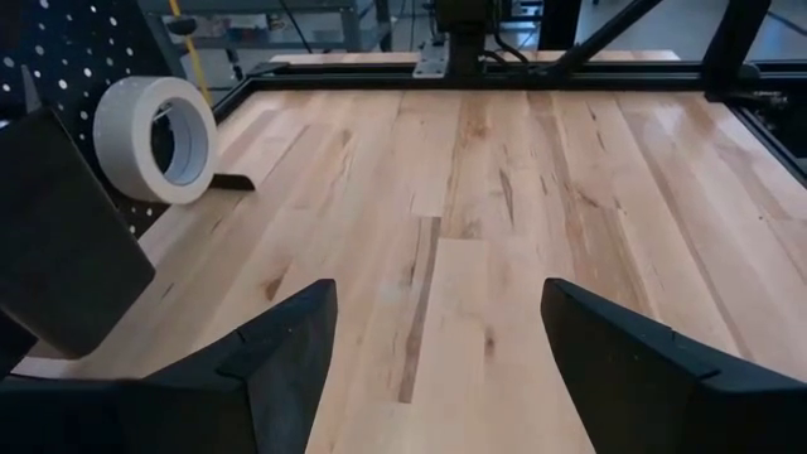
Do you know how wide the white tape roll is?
4.2 inches.

